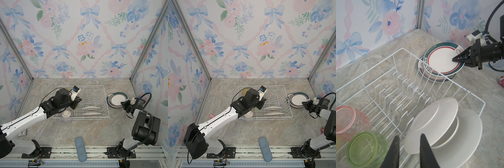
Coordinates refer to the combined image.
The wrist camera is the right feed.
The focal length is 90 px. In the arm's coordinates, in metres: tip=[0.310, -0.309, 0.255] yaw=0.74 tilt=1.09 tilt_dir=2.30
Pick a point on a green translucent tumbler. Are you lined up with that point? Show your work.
Green translucent tumbler: at (364, 147)
Where the gripper would land if lowered vertically: (406, 150)
Offset right in the image ≈ -0.089 m
Offset up in the image ≈ 0.005 m
Image right, in the arm's axes = (cos(yaw), sin(yaw)) = (cos(0.74), sin(0.74)) = (0.738, 0.674)
Image up, in the arm's axes = (-sin(yaw), cos(yaw)) = (-0.674, 0.738)
Move = offset right × image right + offset up × image up = -0.089 × (0.738, 0.674) + 0.005 × (-0.674, 0.738) = (-0.069, -0.056) m
Goal = tip + move = (0.310, -0.309) + (-0.069, -0.056) = (0.241, -0.365) m
Length of the move = √((-0.069)² + (-0.056)²) = 0.089 m
Lined up (within 0.02 m)? 0.089 ≥ 0.02, so no
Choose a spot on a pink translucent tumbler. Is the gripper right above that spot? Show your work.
Pink translucent tumbler: at (345, 120)
Where the gripper would land if lowered vertically: (406, 150)
Offset right in the image ≈ -0.147 m
Offset up in the image ≈ 0.057 m
Image right, in the arm's axes = (cos(yaw), sin(yaw)) = (cos(0.74), sin(0.74)) = (0.738, 0.674)
Image up, in the arm's axes = (-sin(yaw), cos(yaw)) = (-0.674, 0.738)
Move = offset right × image right + offset up × image up = -0.147 × (0.738, 0.674) + 0.057 × (-0.674, 0.738) = (-0.147, -0.057) m
Goal = tip + move = (0.310, -0.309) + (-0.147, -0.057) = (0.163, -0.366) m
Length of the move = √((-0.147)² + (-0.057)²) = 0.158 m
Lined up (within 0.02 m)? 0.158 ≥ 0.02, so no
